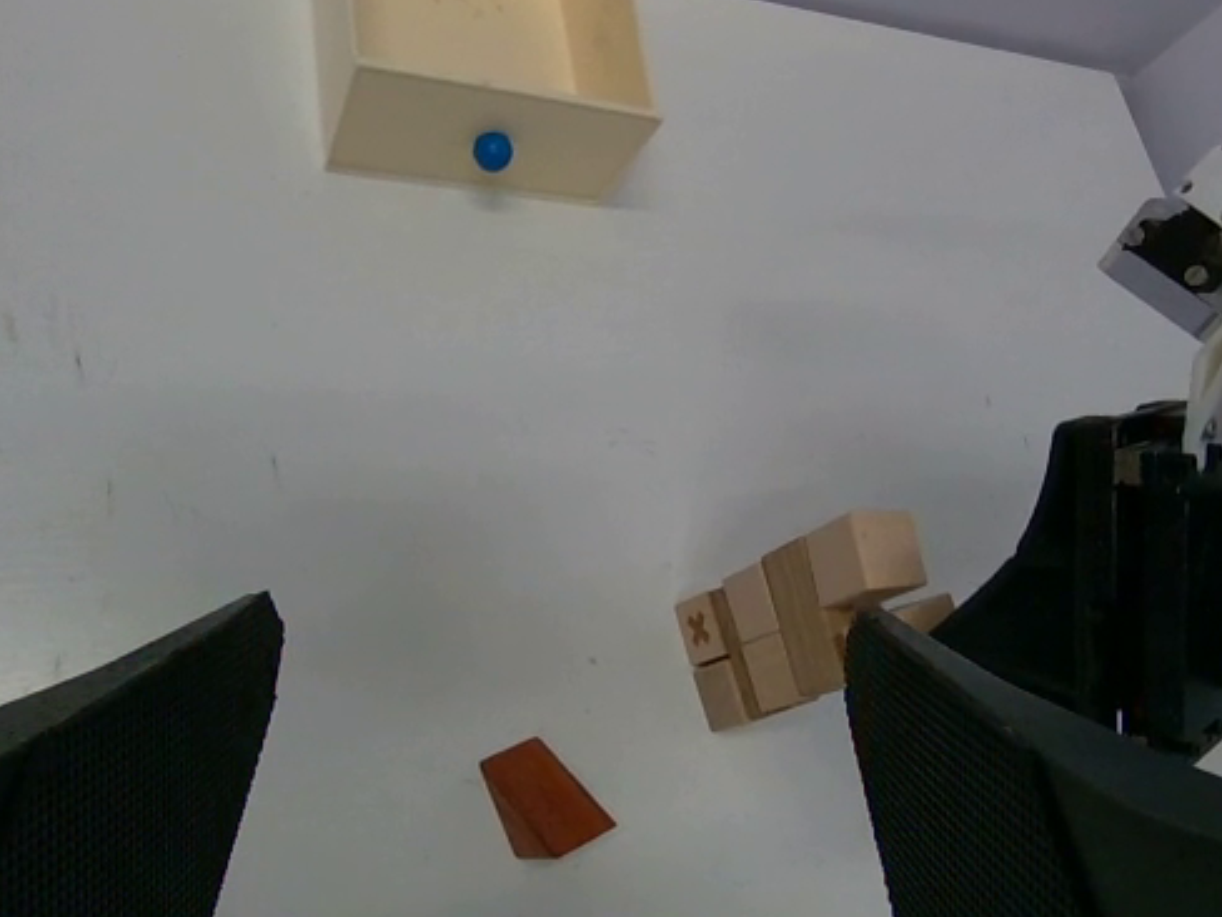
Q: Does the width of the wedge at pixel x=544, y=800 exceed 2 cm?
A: yes
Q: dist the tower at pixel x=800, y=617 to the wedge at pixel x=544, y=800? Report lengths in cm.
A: 12.6 cm
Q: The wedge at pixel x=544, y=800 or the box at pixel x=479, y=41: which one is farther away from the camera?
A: the box
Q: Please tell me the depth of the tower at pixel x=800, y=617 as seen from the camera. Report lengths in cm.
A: 39.2 cm
